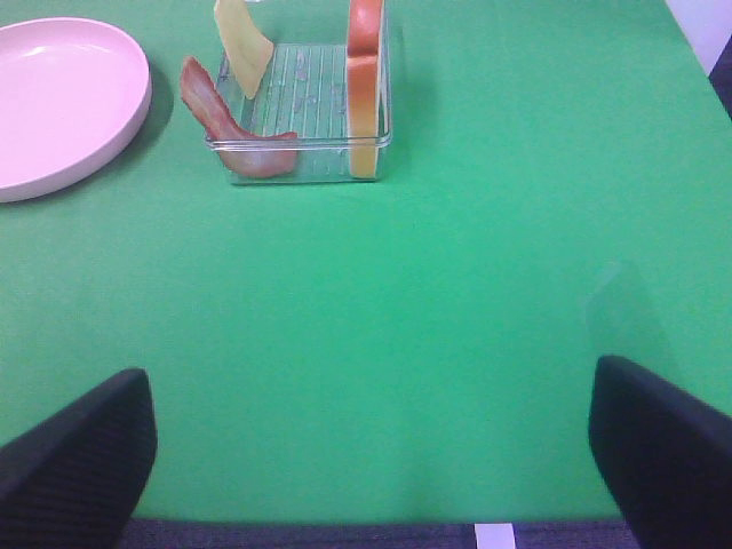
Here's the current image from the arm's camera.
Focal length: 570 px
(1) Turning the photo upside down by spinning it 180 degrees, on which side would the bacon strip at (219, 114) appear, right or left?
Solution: Right
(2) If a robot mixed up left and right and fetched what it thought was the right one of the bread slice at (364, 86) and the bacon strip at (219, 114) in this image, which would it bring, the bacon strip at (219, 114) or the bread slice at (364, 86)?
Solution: The bacon strip
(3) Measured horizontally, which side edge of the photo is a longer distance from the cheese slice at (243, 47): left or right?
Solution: Right
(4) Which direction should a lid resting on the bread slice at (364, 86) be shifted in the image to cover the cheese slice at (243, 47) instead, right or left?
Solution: Left
